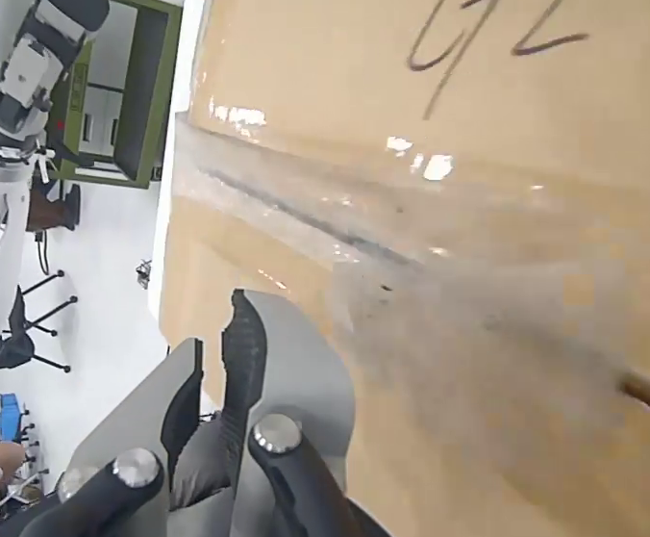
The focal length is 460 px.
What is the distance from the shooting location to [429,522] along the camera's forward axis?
14.4 cm

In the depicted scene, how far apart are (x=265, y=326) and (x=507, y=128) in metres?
0.081

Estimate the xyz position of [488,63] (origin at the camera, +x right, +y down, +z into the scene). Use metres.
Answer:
(0.041, -0.052, 0.138)

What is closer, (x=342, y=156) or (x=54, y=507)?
(x=54, y=507)

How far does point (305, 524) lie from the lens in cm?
6.4

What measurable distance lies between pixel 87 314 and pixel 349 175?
3.098m

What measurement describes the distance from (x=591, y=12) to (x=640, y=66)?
1.8 cm

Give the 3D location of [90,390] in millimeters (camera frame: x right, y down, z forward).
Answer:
(-1532, 794, 2724)

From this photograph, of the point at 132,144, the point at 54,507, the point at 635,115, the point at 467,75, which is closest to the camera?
the point at 54,507

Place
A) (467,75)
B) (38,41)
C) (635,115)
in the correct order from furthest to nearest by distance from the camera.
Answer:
(38,41), (467,75), (635,115)

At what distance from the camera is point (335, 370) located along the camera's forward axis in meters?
0.097

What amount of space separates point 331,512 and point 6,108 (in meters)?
0.400

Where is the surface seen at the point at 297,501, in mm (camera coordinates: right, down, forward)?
(-4, 35, 67)

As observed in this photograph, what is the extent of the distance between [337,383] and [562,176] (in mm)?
74

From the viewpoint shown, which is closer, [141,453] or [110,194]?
[141,453]

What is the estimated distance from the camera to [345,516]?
6.7 centimetres

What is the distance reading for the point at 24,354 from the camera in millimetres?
2774

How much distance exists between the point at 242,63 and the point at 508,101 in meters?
0.131

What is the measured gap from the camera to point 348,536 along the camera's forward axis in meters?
0.064

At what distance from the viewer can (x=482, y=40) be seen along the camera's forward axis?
140mm

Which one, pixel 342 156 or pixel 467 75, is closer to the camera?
pixel 467 75

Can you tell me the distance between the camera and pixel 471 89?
14.2 cm

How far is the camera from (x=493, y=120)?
137 millimetres
